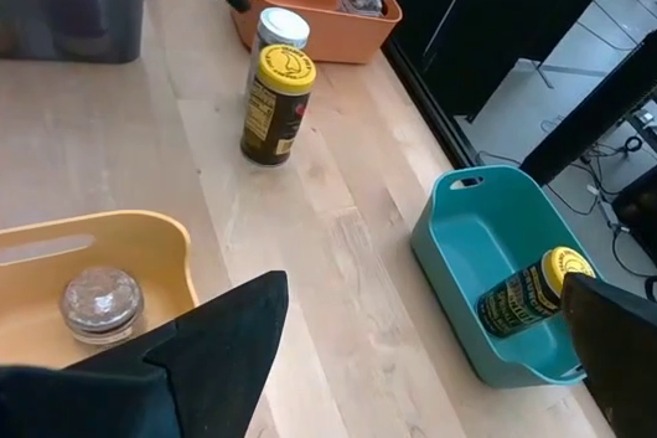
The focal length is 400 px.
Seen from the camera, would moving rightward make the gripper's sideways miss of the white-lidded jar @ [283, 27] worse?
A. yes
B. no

A

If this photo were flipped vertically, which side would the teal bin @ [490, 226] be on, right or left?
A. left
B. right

B

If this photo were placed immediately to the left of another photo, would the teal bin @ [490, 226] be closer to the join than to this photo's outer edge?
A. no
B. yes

B

